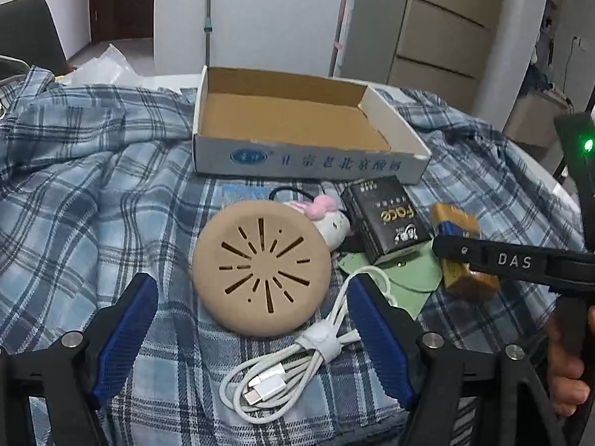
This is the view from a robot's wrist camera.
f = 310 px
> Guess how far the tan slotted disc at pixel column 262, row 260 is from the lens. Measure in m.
about 0.173 meters
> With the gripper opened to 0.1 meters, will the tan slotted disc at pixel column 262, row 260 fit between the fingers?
yes
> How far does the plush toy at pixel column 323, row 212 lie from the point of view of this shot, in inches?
about 8.0 inches
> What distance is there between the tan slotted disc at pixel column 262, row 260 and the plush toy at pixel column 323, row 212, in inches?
about 2.3 inches
